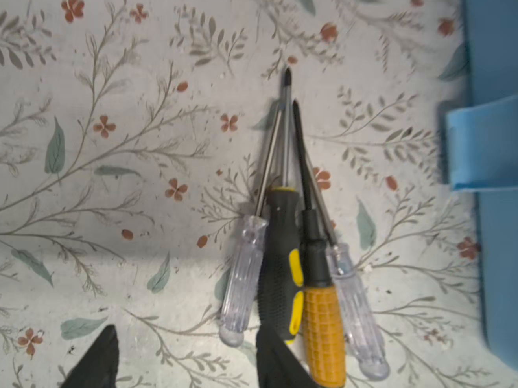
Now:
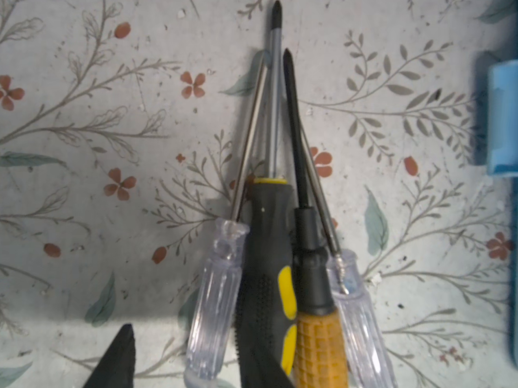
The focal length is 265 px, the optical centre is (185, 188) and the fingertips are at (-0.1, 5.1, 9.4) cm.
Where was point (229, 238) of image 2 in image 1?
[254, 227]
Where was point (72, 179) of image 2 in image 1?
[144, 185]
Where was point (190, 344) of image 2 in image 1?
[223, 310]
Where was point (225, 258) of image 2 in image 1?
[251, 243]
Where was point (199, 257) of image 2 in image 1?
[231, 244]
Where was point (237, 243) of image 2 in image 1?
[260, 232]
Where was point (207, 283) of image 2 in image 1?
[237, 261]
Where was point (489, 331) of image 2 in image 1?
[465, 318]
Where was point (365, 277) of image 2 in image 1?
[358, 266]
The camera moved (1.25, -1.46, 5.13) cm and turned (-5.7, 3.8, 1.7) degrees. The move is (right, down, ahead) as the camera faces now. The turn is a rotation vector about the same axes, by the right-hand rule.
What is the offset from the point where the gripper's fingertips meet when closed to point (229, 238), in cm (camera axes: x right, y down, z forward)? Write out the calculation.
Match in image 1: (254, 227)
Lens distortion: small
Corrected for the turn = (254, 227) rotated by (5.7, -3.8, -1.7) degrees = (236, 198)
Shift in y = 198 - 238 = -40 px
Pixels from centre = 198 - 188 = 10 px
Depth = (focal length * move down - pixels from centre * move ahead) / shift = (265 * (-1.46) - 10 * 5.13) / (-40) = (-386.9 - 51.3) / (-40) = -438.2 / (-40) = 11.0 cm
Right of the camera ~ 1.8 cm
Down from the camera ~ 1.9 cm
From the fingertips = (right, down, depth) - fingertips = (1.8, 1.9, 11.0) - (-0.1, 5.1, 9.4) = (1.9, -3.2, 1.6) cm
Would the fingertips close on that exact spot? no
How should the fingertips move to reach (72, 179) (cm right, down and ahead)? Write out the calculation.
Match in image 1: (144, 185)
Lens distortion: small
Corrected for the turn = (144, 185) rotated by (5.7, -3.8, -1.7) degrees = (125, 160)
Shift in x = 125 - 72 = 53 px
Pixels from centre = 125 - 185 = -60 px
Depth = (focal length * move right - pixels from centre * move ahead) / shift = (265 * 1.25 - (-60) * 5.13) / 53 = (331.25 - (-307.8)) / 53 = 639.05 / 53 = 12.1 cm
Right of the camera = (x - centre x) * depth / focal length = (72 - 185) * 12.1 / 265 = -5.2 cm
Down from the camera = (y - centre y) * depth / focal length = (179 - 188) * 12.1 / 265 = -0.4 cm
From the fingertips = (right, down, depth) - fingertips = (-5.2, -0.4, 12.1) - (-0.1, 5.1, 9.4) = (-5.1, -5.5, 2.7) cm
Would the fingertips close on that exact spot? no
